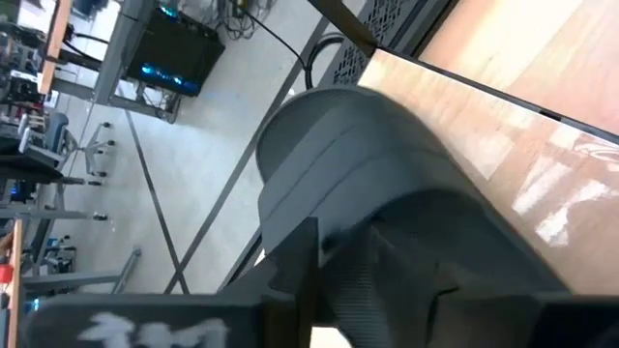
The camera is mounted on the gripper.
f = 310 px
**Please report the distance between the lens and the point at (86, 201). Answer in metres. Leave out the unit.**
3.87

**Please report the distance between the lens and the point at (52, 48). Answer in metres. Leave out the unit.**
1.83

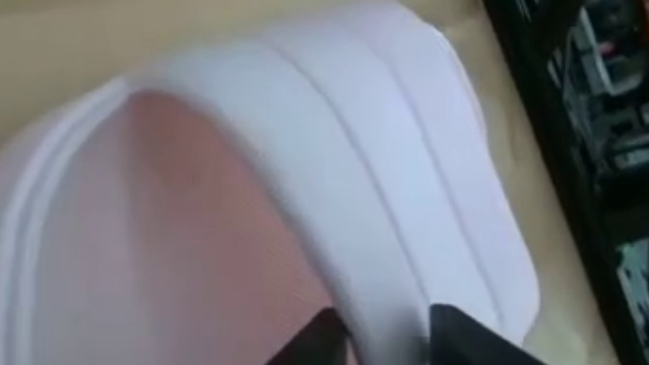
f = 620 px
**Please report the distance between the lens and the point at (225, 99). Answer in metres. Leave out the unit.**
0.10

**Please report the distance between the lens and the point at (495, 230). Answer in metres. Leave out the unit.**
0.14

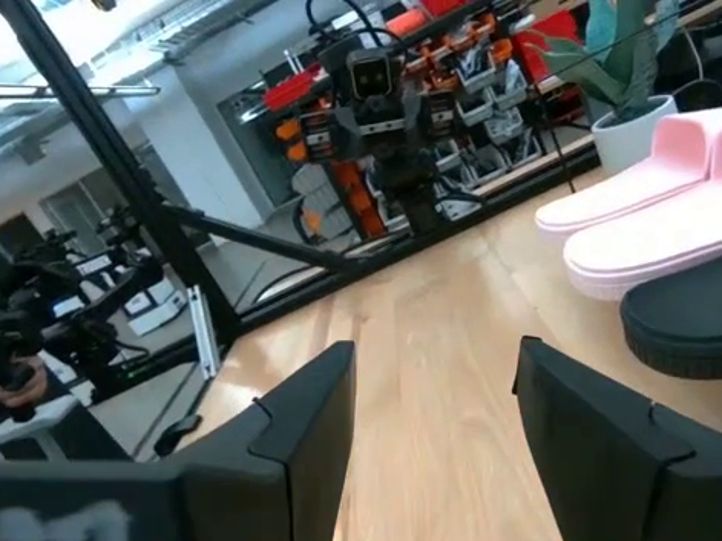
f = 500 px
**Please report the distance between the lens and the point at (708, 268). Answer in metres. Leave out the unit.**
0.25

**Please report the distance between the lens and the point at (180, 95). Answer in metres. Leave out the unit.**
3.86

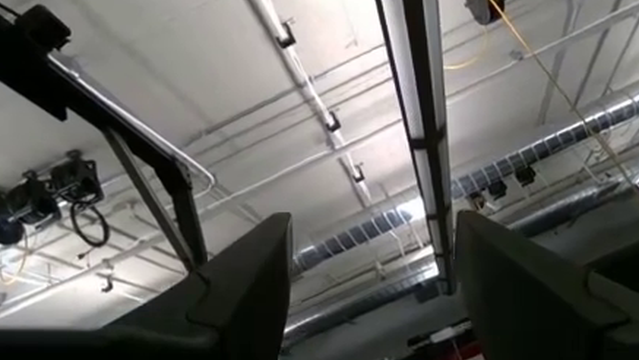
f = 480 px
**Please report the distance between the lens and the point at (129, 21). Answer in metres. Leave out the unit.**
2.15

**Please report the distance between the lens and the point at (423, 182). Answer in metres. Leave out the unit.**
2.81

